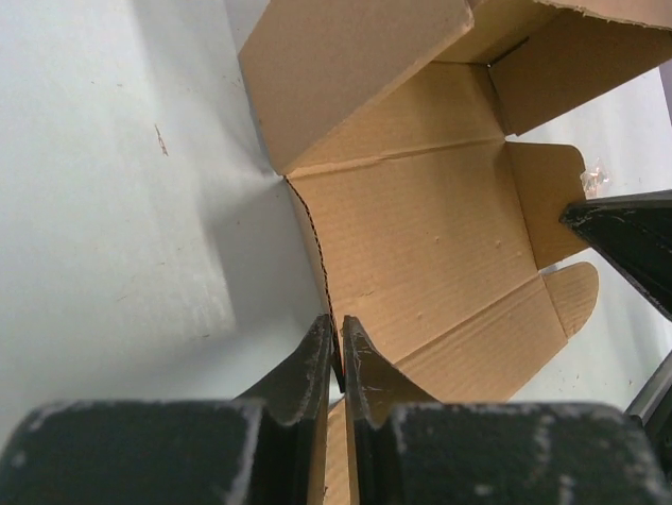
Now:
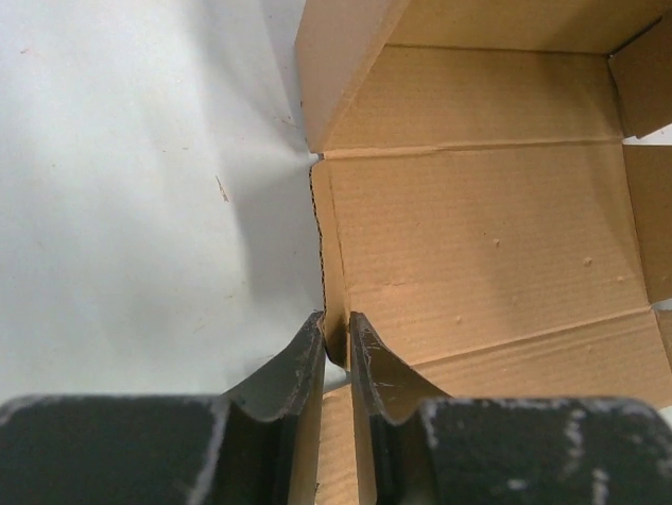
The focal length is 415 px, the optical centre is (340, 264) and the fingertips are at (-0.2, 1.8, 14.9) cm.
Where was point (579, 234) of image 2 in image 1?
[489, 222]
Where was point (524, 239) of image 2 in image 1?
[455, 233]
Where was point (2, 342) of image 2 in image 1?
out of view
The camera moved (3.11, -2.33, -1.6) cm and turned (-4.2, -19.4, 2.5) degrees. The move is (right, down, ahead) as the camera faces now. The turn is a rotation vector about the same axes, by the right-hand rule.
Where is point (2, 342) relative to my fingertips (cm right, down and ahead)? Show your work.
In image 1: out of view, so can't triangulate
Depth ≈ 13.3 cm
Right of the camera ≈ -11.0 cm
Down from the camera ≈ 2.5 cm
From the fingertips = (right, down, depth) − fingertips = (-11.0, 2.5, 13.3) − (-0.2, 1.8, 14.9) = (-10.8, 0.7, -1.6) cm
Would the fingertips close on that exact spot? no
